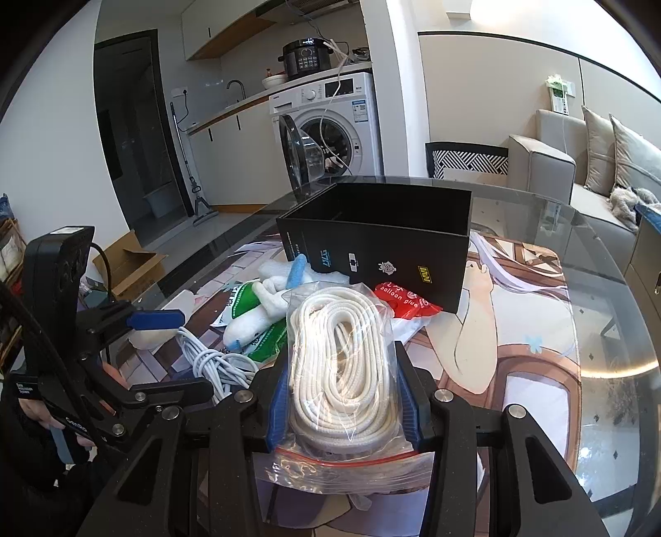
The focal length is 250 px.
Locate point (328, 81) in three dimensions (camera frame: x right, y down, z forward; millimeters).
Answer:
(-67, -973, 916)

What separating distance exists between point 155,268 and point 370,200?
112.9 cm

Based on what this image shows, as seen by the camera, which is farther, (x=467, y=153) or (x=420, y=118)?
(x=467, y=153)

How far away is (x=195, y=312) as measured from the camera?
26.0cm

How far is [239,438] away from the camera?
0.188ft

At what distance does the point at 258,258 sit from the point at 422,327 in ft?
0.784

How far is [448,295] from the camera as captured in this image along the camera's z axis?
0.641ft

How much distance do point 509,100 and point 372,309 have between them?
5.398 ft

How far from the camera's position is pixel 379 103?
3.028 ft

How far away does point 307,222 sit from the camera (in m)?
0.221

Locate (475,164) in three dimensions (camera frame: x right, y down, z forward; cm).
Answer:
(82.0, -75.8, 128.5)

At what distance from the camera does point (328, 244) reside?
0.225 meters

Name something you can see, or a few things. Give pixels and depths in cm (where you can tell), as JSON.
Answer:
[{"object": "sink tap", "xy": [243, 92], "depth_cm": 170.4}, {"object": "mop", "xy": [197, 188], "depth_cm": 196.0}, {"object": "multicooker", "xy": [307, 58]}, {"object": "beige sofa", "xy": [549, 165]}, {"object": "open cardboard box", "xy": [132, 264], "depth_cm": 101.0}, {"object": "round glass table", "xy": [611, 313]}]

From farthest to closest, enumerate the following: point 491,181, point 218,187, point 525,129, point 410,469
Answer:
point 218,187 > point 491,181 > point 525,129 > point 410,469

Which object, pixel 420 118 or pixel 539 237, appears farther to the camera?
pixel 420 118

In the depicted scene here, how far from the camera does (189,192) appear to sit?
1948 millimetres

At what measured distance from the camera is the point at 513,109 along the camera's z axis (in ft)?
3.091

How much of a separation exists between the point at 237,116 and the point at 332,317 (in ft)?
6.178
